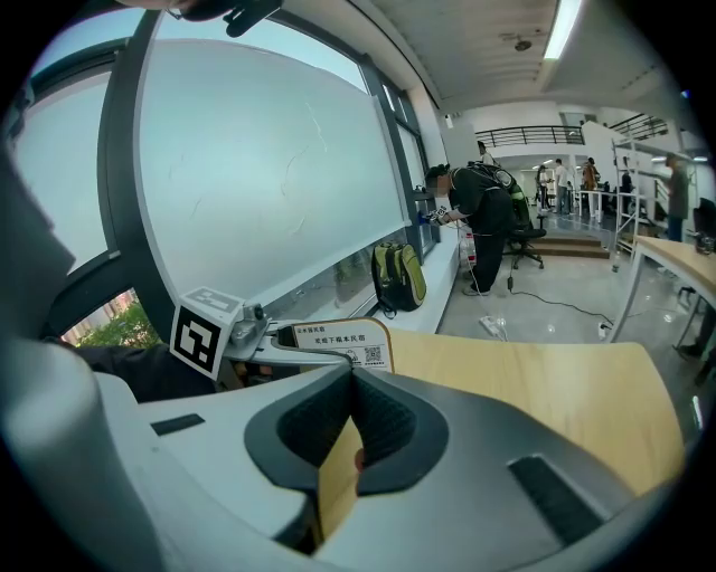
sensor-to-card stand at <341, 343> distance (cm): 18.6
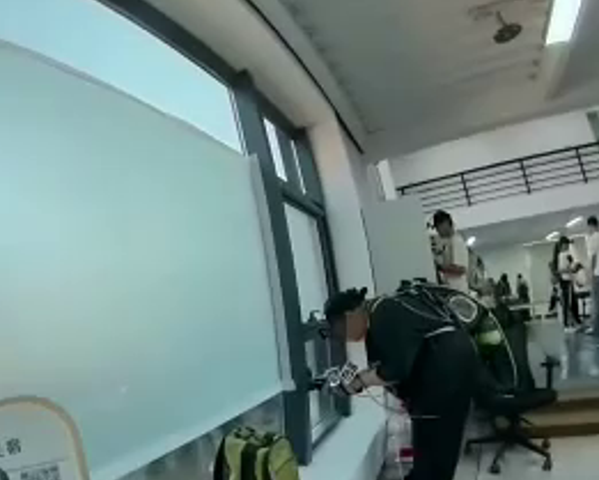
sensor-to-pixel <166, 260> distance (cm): 108.4
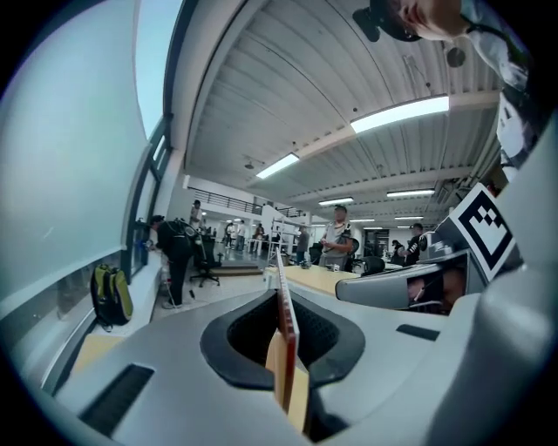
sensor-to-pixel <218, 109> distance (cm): 142.9
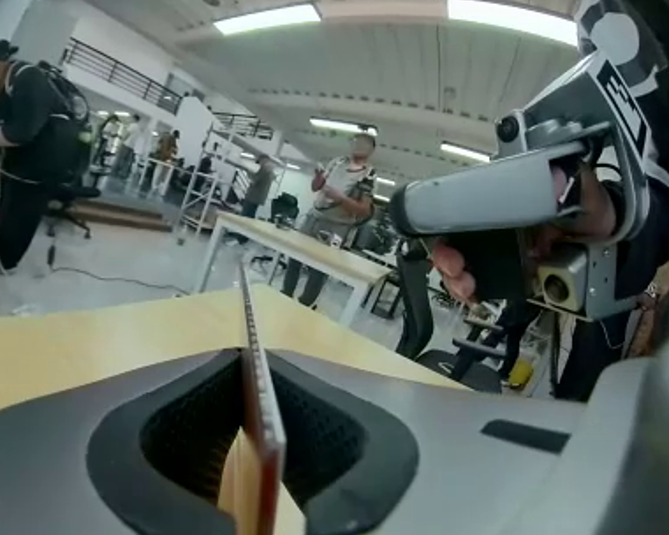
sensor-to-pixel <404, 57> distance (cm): 237.5
